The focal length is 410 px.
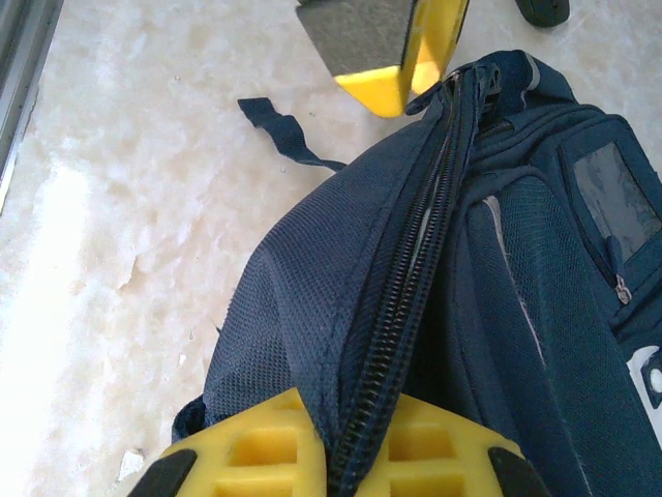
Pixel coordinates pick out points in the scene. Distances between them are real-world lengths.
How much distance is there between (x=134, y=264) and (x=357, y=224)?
215 millimetres

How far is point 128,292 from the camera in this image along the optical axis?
0.26 metres

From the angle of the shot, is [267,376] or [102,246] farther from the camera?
[102,246]

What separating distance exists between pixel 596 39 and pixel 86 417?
1.992ft

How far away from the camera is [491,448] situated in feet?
0.21

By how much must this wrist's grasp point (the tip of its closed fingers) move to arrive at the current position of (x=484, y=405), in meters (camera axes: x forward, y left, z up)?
(0.017, -0.041, -0.006)

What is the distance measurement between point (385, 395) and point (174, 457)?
0.112 feet

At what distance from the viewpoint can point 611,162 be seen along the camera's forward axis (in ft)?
0.96

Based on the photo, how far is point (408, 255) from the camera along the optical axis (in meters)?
0.09

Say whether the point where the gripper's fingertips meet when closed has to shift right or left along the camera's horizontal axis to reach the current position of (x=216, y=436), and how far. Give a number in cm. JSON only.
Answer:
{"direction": "left", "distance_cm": 2.0}

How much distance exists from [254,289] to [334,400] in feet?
0.12

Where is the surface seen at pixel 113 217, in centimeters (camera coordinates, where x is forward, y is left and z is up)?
(26.9, 14.5, 2.3)

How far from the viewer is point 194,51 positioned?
1.052 ft

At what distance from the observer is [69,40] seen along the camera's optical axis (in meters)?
0.30

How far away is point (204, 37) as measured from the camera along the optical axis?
32.6cm

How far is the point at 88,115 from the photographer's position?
284 millimetres

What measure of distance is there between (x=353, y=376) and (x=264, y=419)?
0.02 meters

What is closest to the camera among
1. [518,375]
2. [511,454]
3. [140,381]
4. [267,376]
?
[511,454]

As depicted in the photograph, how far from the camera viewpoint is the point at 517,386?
12.5cm

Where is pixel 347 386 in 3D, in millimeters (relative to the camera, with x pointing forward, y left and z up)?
(68, -3, -22)

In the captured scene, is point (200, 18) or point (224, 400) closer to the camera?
point (224, 400)

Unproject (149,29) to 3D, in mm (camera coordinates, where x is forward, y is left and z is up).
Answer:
(316, 143, 175)

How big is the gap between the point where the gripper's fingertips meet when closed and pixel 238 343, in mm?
26

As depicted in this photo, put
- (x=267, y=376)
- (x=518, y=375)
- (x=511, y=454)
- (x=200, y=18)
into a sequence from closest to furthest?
(x=511, y=454) → (x=267, y=376) → (x=518, y=375) → (x=200, y=18)

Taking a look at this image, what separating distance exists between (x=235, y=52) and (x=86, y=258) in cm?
19.8

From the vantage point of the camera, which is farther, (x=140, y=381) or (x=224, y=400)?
(x=140, y=381)

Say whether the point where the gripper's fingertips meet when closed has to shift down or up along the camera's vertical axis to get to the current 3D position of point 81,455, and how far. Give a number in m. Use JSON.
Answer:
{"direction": "down", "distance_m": 0.079}
